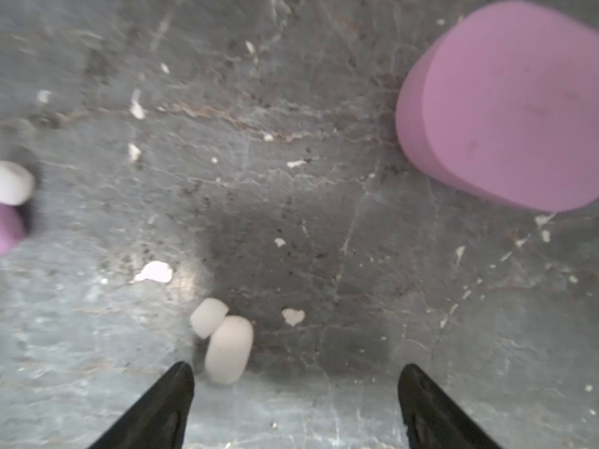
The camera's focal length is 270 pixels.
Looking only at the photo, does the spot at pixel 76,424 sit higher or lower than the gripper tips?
lower
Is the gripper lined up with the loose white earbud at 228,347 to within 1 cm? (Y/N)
N
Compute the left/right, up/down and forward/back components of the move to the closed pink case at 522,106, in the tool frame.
right by 5.6 cm, up by 8.3 cm and forward by 0.8 cm
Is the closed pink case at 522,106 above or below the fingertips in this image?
above
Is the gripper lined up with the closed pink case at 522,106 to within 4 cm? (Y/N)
N
